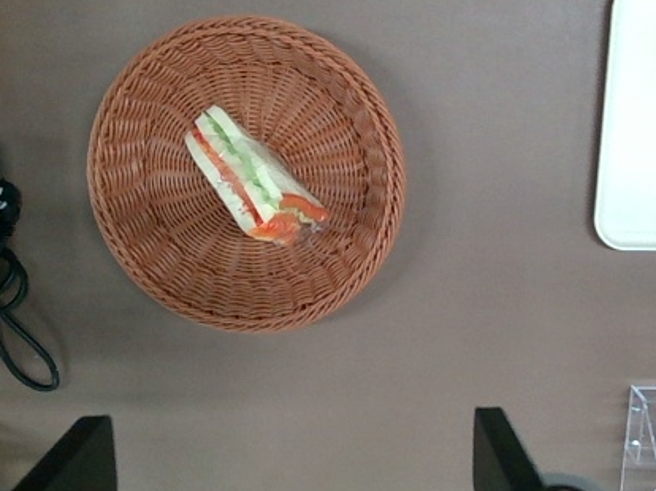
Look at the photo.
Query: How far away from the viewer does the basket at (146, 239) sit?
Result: Close to 60.8 cm.
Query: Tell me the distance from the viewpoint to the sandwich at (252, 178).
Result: Depth: 53.0 cm.
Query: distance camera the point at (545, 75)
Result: That's 57.0 cm.
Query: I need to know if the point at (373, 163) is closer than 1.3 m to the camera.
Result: Yes
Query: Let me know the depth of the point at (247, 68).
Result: The depth is 58.5 cm.
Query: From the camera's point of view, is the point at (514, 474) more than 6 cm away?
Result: Yes
